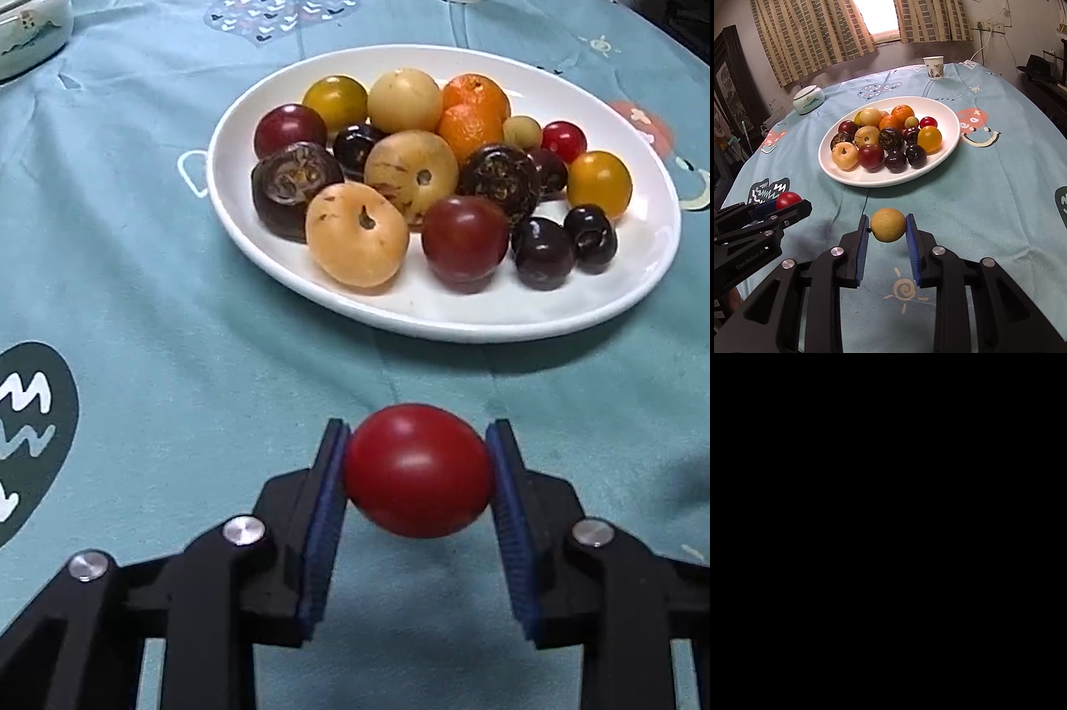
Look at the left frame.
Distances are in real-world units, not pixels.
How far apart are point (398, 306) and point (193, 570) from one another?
167 millimetres

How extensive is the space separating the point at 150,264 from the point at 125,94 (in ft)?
0.681

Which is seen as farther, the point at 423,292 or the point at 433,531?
the point at 423,292

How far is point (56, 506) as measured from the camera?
17.6cm

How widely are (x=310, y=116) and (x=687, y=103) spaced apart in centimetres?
33.7

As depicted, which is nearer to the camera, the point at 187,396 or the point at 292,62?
the point at 187,396

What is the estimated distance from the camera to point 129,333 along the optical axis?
0.738 feet

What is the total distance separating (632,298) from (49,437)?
0.824 feet

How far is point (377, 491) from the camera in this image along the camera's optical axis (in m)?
0.104

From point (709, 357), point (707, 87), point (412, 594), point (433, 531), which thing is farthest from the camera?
point (707, 87)

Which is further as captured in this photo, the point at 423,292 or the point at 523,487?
the point at 423,292

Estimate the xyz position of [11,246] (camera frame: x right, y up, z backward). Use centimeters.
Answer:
(-20.5, 5.7, -25.7)

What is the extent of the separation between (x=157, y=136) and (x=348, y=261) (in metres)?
0.198

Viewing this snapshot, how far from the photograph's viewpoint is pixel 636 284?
0.668 ft

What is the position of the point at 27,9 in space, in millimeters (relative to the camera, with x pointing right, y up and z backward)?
(-335, 317, -355)

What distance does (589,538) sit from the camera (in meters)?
0.076

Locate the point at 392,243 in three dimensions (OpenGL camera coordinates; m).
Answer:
(0.015, 0.046, -0.216)

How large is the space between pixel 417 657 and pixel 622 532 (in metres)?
0.105

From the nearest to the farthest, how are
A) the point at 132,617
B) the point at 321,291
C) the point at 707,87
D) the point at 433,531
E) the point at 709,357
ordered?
1. the point at 132,617
2. the point at 433,531
3. the point at 321,291
4. the point at 709,357
5. the point at 707,87

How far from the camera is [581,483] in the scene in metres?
0.186

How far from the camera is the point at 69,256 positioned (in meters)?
0.252

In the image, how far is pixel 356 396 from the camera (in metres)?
0.209

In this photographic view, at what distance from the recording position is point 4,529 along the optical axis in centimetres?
16.8
